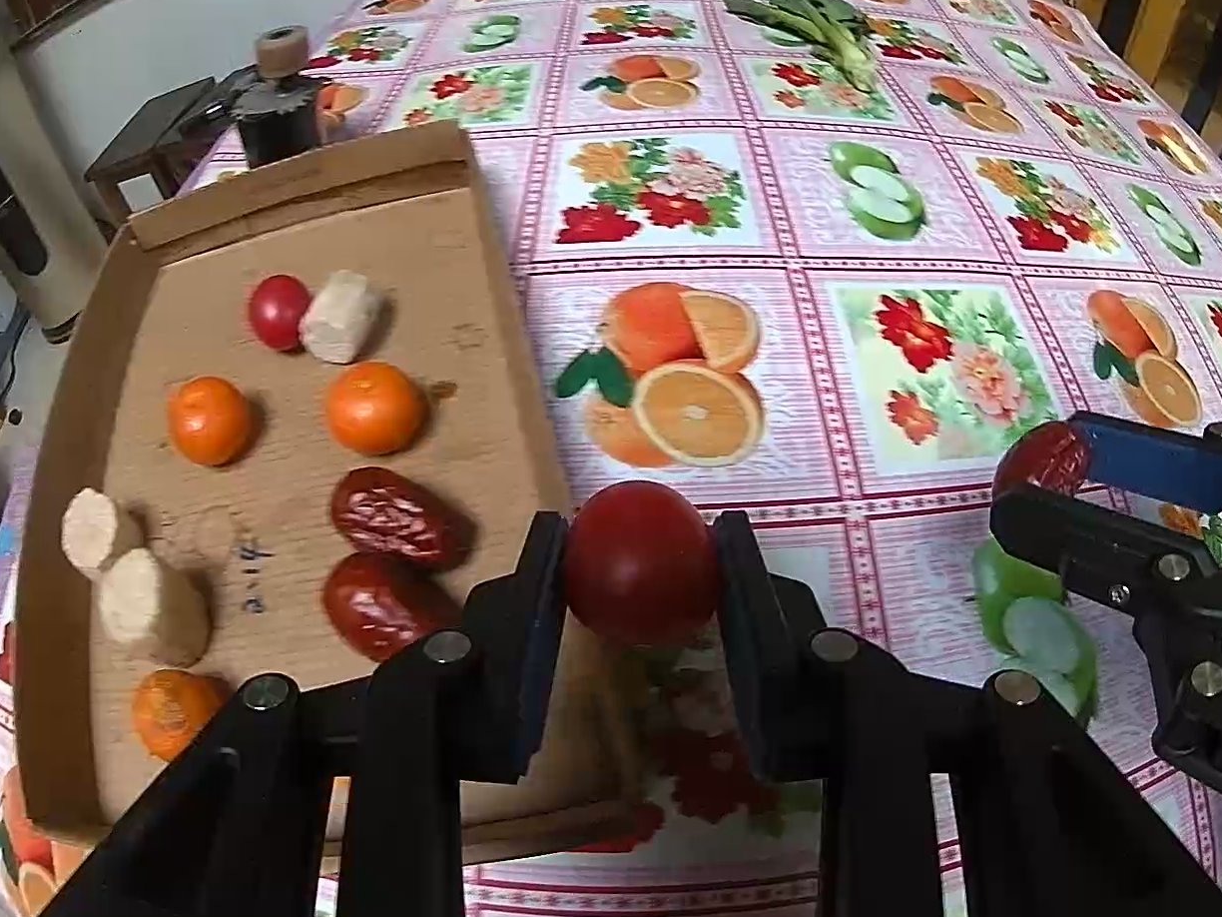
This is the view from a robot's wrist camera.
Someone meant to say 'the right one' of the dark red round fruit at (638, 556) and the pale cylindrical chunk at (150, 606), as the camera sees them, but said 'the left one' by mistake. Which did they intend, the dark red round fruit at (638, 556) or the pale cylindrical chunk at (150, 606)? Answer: the dark red round fruit
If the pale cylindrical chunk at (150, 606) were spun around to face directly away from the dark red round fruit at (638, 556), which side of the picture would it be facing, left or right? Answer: left
